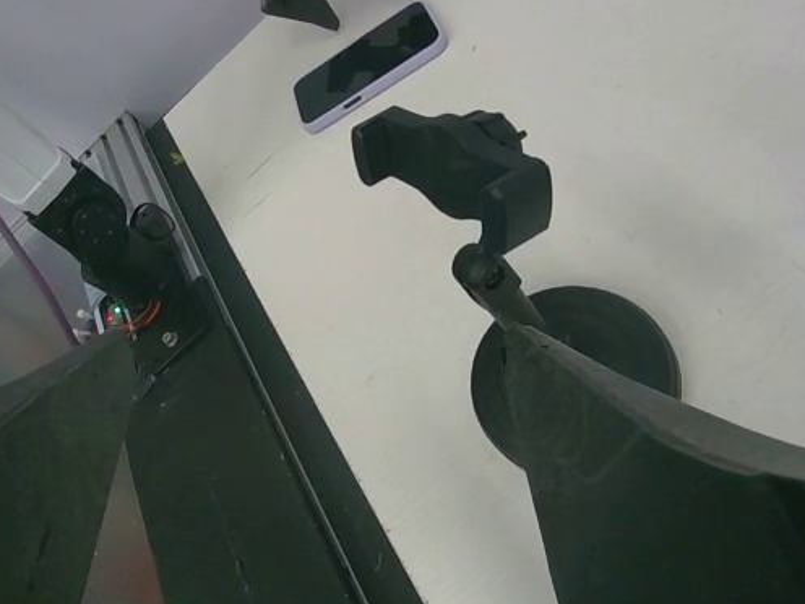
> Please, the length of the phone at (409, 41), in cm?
about 14.4 centimeters
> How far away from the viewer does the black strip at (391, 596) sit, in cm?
about 36.1 centimeters
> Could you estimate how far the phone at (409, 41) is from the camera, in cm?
about 56.0 centimeters
